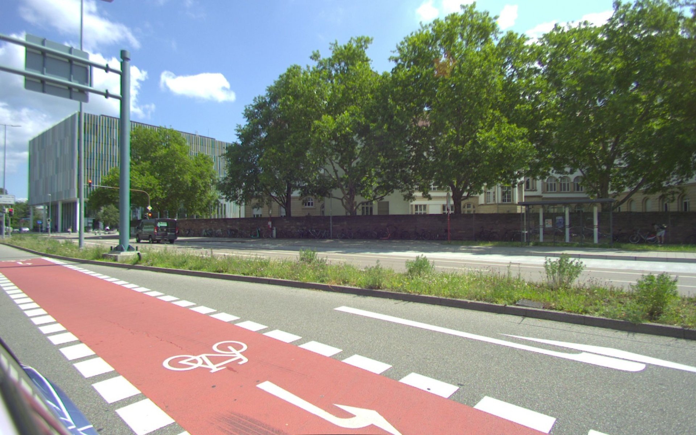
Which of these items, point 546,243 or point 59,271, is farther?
point 546,243

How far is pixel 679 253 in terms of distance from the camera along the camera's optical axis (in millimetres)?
15781

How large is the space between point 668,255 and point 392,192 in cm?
2510

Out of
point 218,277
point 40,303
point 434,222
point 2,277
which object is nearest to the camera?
point 40,303

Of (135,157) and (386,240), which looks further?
(135,157)

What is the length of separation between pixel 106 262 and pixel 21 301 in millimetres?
6105

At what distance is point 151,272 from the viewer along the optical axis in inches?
417

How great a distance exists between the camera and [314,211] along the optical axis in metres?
58.9

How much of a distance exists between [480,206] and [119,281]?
2190 inches

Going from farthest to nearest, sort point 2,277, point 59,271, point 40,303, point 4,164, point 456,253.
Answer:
point 4,164 → point 456,253 → point 59,271 → point 2,277 → point 40,303

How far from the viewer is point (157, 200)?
54.2m

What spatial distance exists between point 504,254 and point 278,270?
44.9ft

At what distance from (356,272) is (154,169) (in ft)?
162

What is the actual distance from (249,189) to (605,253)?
1314 inches

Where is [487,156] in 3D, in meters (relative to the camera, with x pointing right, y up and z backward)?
(9.15, 3.70, -22.80)

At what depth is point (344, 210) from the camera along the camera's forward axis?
44.8 m

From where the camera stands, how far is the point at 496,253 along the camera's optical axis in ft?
61.7

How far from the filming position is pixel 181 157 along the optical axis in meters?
49.7

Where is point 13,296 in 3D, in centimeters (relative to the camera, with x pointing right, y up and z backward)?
(-680, -161, -748)

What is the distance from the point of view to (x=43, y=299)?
23.1ft

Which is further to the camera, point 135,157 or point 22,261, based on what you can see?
point 135,157

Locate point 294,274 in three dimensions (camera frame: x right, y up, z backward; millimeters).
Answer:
(-1156, -1355, -8614)

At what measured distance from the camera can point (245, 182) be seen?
34.3 m
